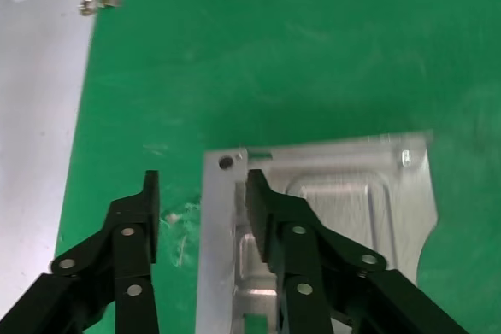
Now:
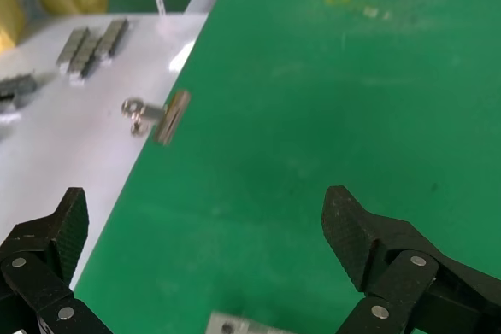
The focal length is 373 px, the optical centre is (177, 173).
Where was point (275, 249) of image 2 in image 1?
[262, 70]
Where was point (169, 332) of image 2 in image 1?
[172, 191]
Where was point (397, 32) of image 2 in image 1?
out of view
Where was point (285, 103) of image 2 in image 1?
out of view
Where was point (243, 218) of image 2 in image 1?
[219, 51]
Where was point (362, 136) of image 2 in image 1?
out of view
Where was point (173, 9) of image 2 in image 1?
out of view
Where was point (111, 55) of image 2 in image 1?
out of view
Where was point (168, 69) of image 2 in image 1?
out of view
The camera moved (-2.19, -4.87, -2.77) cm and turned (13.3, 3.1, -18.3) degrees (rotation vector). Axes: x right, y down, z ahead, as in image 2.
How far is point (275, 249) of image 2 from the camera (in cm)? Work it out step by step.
Match in image 1: (262, 70)
Lens distortion: small
With the camera's turn undone = (262, 70) rotated by (-13.3, -3.1, 18.3) degrees = (253, 186)
Shift in y = 186 − 249 = -63 px
Pixels from centre = 186 − 173 = 13 px
Depth = (focal length × move down − pixels from centre × move ahead) / shift = (373 × (-4.87) − 13 × (-2.77)) / (-63) = (-1816.51 − (-36.01)) / (-63) = -1780.5 / (-63) = 28.3 cm
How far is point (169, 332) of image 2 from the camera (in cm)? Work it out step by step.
Match in image 1: (172, 191)
Lens distortion: small
With the camera's turn undone = (172, 191) rotated by (-13.3, -3.1, 18.3) degrees = (132, 273)
Shift in y = 273 − 332 = -59 px
Pixels from centre = 273 − 173 = 100 px
Depth = (focal length × move down − pixels from centre × move ahead) / shift = (373 × (-4.87) − 100 × (-2.77)) / (-59) = (-1816.51 − (-277)) / (-59) = -1539.51 / (-59) = 26.1 cm
